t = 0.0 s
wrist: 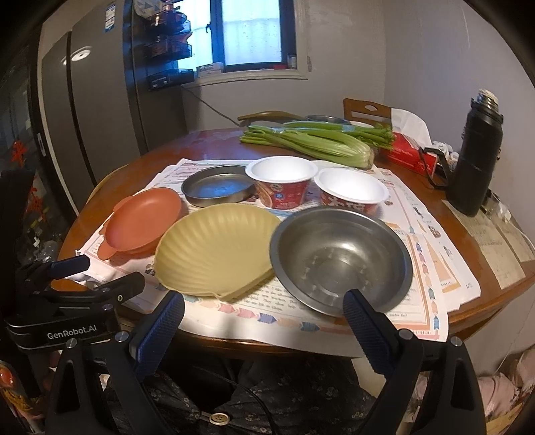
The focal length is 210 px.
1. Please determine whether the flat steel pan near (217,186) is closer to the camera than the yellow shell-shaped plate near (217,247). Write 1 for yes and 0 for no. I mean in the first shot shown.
0
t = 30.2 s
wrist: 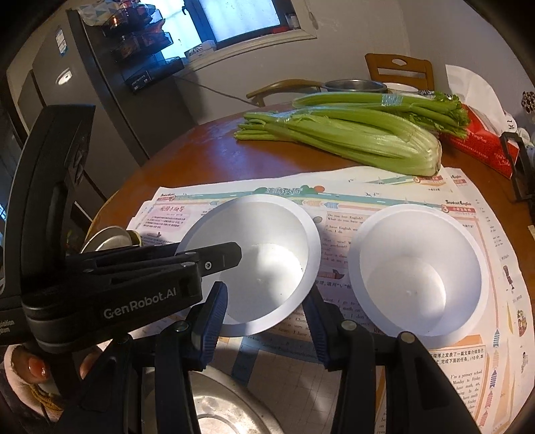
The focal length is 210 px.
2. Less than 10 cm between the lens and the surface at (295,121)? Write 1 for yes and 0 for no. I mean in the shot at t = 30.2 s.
0
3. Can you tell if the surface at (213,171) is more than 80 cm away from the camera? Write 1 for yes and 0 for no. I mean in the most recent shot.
0
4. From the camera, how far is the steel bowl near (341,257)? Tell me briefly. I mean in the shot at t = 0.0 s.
Around 22.9 cm.
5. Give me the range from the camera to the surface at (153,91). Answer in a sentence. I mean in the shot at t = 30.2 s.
I'd say 81.4 cm.
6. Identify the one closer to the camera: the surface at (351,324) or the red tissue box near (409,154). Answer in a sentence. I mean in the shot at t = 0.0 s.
I'd say the surface at (351,324).
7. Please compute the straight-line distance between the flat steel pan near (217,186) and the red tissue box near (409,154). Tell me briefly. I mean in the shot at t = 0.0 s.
Around 49.8 cm, point to point.
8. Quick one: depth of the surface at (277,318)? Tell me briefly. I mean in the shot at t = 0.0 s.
Around 17.9 cm.
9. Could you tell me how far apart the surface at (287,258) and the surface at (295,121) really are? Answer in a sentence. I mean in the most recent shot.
The distance is about 24.0 cm.
